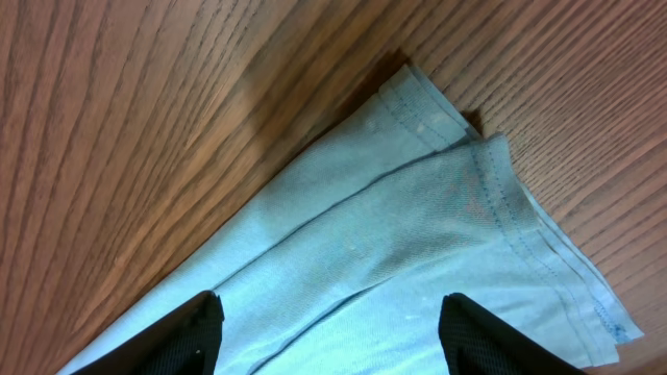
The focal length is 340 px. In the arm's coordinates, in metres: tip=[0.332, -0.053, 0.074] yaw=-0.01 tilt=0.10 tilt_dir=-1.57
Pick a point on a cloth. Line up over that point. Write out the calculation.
Cloth: pixel (397, 220)
Where the gripper would land: (331, 176)
Offset right in the picture ≈ 0.034 m
Offset up in the picture ≈ -0.025 m
Picture right, in the arm's axes = (cos(yaw), sin(yaw)) = (cos(-0.01), sin(-0.01)) = (1.000, -0.010)
Picture up, in the arm's axes = (-sin(yaw), cos(yaw)) = (0.010, 1.000)
Move = offset right × picture right + offset up × picture up = 0.034 × (1.000, -0.010) + (-0.025) × (0.010, 1.000) = (0.034, -0.025) m
New position = tip + move = (0.332, -0.053) + (0.034, -0.025) = (0.366, -0.078) m
Length of the move = √(0.034² + (-0.025)²) = 0.042 m
Lined up to begin with (within 0.02 m)? 0.042 ≥ 0.02, so no
